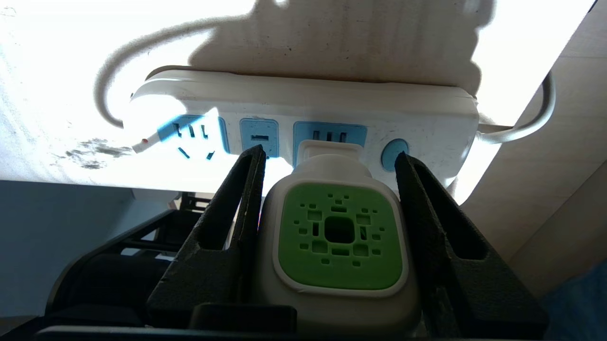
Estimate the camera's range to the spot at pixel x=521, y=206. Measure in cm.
~133.3 cm

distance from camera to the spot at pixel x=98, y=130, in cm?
~18.4 cm

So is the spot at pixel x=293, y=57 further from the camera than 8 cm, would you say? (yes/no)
yes

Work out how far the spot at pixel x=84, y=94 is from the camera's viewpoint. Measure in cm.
~16.7 cm

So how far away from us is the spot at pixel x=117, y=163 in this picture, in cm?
~20.2 cm

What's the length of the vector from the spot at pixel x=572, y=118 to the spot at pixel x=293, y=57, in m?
~1.286 m

